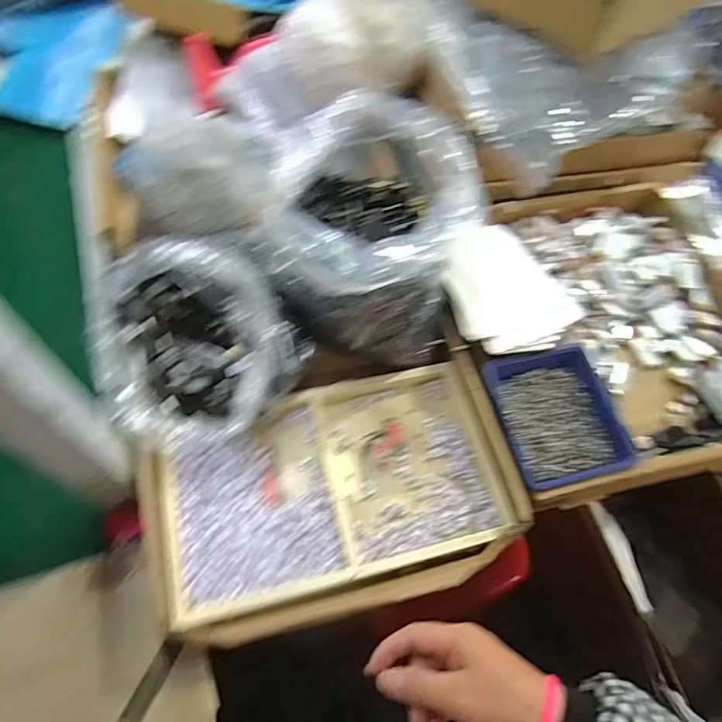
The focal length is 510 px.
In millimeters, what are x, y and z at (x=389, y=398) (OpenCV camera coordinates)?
(32, 43, 576)

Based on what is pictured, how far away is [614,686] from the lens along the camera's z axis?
0.32 m

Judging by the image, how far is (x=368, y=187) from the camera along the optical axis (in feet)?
1.95

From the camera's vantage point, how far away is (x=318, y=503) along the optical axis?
0.51 meters

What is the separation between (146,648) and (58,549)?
163mm

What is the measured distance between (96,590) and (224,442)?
6.79 inches

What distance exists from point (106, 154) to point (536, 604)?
103.5 cm

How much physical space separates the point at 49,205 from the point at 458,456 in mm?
695

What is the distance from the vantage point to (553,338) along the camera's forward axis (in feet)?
1.77

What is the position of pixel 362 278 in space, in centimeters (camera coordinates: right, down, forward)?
(0.1, -7.2, 44.4)

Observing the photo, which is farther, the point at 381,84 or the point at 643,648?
the point at 643,648

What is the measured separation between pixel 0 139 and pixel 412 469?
702 mm

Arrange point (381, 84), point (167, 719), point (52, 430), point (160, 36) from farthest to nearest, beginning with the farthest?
point (160, 36) → point (381, 84) → point (167, 719) → point (52, 430)

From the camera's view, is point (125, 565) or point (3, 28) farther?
point (3, 28)

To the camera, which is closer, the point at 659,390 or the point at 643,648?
the point at 659,390

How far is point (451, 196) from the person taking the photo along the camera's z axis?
1.685ft

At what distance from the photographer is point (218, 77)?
0.72 m

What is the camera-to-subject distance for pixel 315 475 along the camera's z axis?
519mm

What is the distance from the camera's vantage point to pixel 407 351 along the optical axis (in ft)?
1.82

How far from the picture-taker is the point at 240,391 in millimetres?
506

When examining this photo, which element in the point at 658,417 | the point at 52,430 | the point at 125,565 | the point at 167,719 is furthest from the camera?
the point at 658,417

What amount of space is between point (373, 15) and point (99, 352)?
502mm

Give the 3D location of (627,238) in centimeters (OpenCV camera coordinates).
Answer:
(34.4, -15.8, 65.6)
